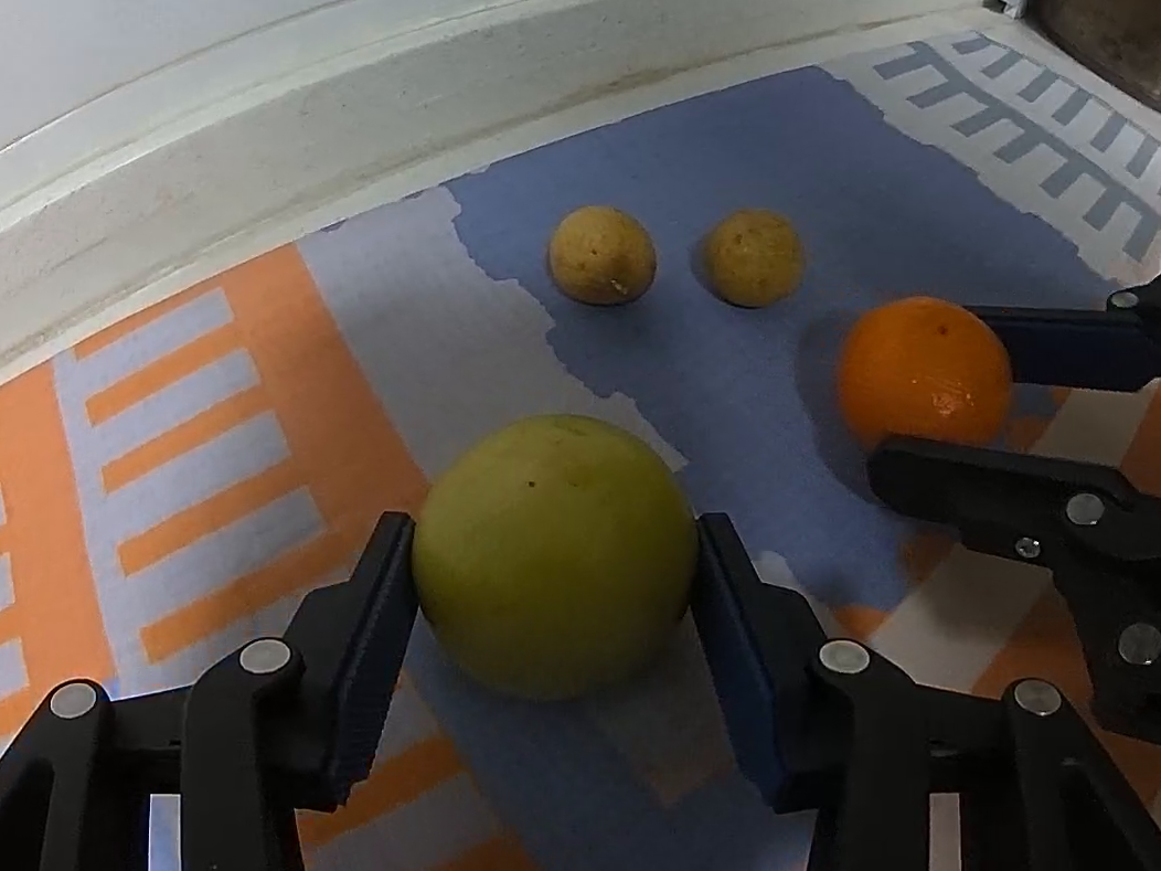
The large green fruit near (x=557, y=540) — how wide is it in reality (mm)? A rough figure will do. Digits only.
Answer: 45
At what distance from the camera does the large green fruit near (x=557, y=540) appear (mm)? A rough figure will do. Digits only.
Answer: 93
